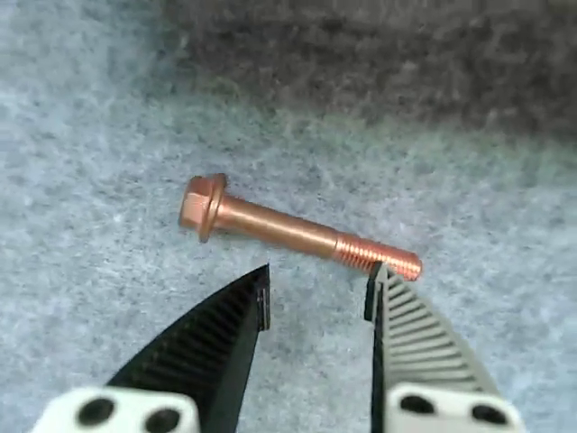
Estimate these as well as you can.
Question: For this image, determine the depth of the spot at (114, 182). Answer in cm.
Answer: 11.8 cm

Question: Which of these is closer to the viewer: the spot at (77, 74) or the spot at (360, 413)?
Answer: the spot at (77, 74)

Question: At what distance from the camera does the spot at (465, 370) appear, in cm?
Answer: 8.4 cm

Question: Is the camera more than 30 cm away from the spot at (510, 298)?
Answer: no

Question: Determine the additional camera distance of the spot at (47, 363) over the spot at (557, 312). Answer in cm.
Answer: 2.1 cm

